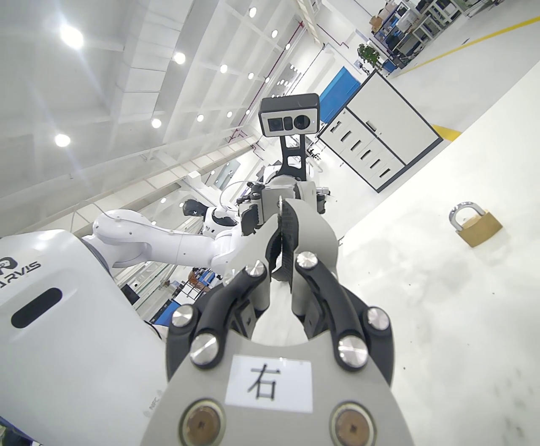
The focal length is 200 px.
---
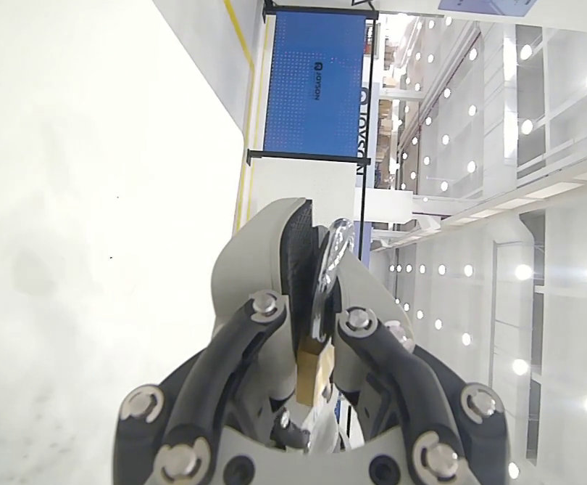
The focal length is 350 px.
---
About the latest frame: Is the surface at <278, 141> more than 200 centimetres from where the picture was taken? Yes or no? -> Yes
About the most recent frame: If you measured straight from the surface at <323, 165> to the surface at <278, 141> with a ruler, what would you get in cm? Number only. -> 51.3
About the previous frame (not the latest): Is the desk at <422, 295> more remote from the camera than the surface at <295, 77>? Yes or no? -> No
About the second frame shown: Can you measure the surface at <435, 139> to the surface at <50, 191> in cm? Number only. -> 893.4
